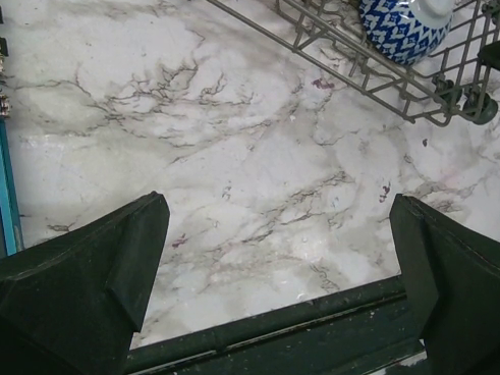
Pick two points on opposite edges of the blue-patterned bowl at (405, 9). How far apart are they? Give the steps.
Actual span ≈ 9.6 cm
Edges: (365, 30), (455, 1)
Apparent span = √((455 − 365)² + (30 − 1)²) = 95 px
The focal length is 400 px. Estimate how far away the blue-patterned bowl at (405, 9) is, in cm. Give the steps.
Depth = focal length × actual span ÷ apparent span = 400 × 9.6 ÷ 95 = 40.4 cm
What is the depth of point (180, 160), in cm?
33.8
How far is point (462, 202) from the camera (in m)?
0.485
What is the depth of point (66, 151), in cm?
30.0
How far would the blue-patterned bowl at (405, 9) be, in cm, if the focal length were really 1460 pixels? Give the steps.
Depth = focal length × actual span ÷ apparent span = 1460 × 9.6 ÷ 95 = 147.5 cm
